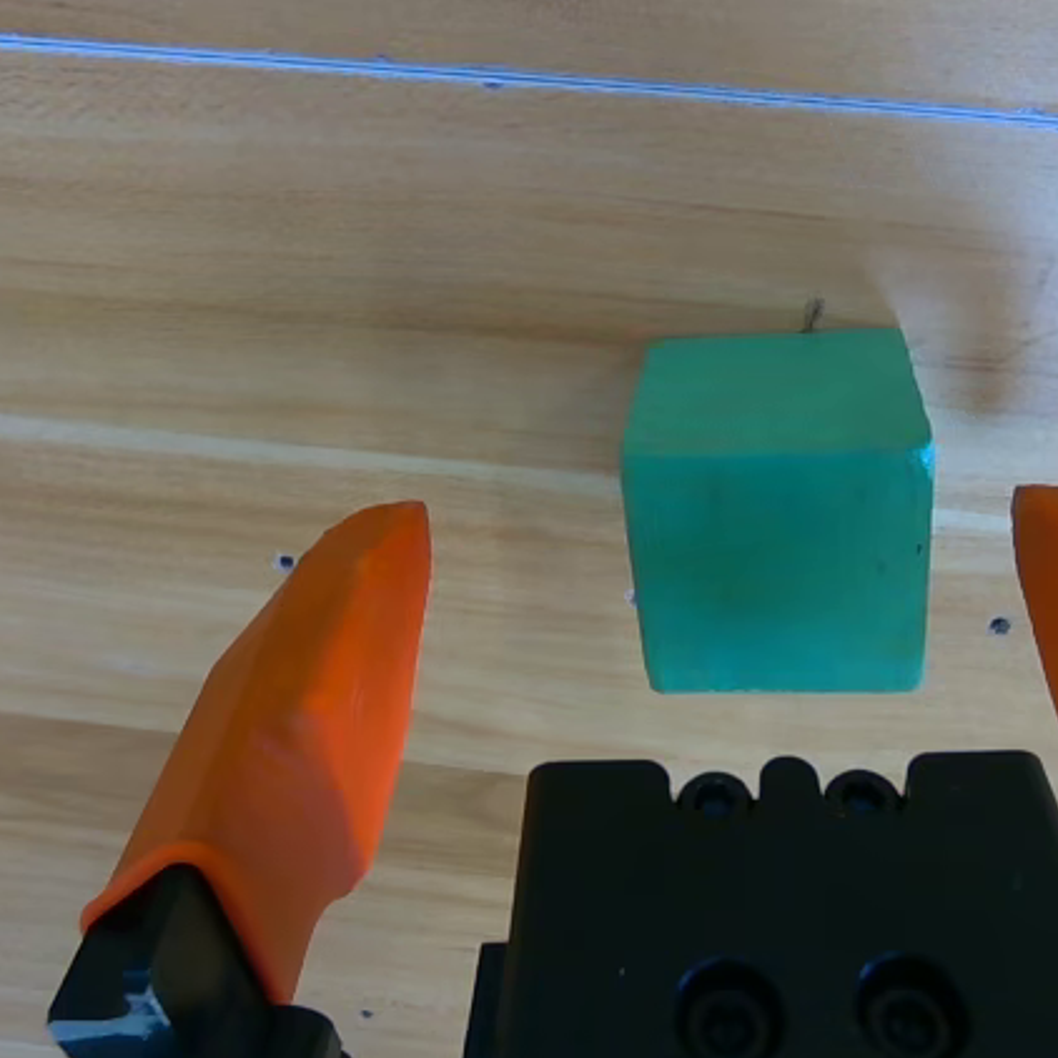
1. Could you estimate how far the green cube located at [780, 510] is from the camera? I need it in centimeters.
13
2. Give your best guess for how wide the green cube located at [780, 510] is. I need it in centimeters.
4
